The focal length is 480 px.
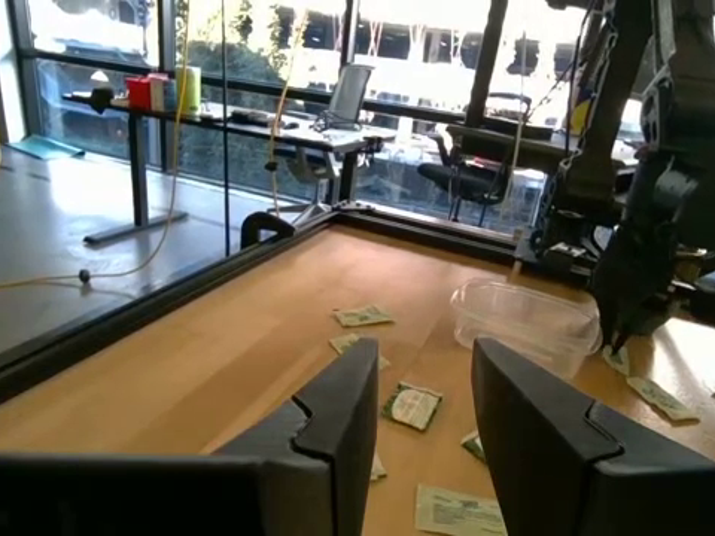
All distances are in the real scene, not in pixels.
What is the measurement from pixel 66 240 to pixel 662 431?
111.70 inches

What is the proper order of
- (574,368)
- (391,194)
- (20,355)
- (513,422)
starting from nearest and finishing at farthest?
(513,422) < (20,355) < (574,368) < (391,194)

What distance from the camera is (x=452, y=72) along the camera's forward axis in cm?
273.1

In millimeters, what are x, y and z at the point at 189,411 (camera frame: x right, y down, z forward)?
(-125, 108, 362)

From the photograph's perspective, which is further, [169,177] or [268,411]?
[169,177]

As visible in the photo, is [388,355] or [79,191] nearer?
[388,355]

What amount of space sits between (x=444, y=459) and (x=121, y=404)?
243 millimetres

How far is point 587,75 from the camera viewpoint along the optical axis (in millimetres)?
656

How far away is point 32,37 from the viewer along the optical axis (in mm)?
3806

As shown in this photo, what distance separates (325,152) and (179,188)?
6.246ft

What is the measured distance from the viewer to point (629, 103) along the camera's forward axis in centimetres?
67.5

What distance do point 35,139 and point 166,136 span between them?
148.6cm

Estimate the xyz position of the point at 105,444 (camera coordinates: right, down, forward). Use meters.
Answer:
(-0.168, 0.118, 0.321)

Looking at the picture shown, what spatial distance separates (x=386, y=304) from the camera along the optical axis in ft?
1.89

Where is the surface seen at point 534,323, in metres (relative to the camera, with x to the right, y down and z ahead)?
(0.196, 0.062, 0.528)

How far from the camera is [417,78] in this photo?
9.212ft

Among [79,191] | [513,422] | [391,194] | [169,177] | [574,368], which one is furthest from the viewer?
[169,177]

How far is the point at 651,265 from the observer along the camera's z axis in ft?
1.45

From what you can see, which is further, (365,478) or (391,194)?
(391,194)

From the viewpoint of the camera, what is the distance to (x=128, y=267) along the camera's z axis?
2.40 metres

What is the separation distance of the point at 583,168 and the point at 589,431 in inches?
26.33

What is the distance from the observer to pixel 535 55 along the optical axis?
232.4 cm

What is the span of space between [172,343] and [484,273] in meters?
0.45
